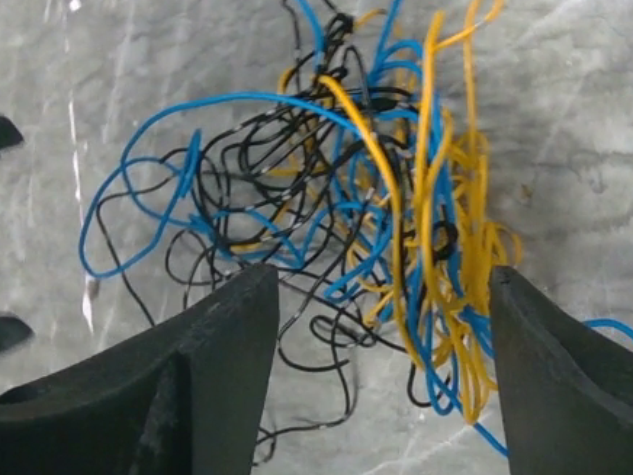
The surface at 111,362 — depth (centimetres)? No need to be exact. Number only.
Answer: 9
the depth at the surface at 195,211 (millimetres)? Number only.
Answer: 263
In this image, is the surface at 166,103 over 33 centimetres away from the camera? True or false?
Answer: False
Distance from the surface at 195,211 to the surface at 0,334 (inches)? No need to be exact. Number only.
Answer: 4
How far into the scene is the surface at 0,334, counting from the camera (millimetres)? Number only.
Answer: 175
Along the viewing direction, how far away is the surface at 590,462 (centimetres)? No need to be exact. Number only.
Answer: 7
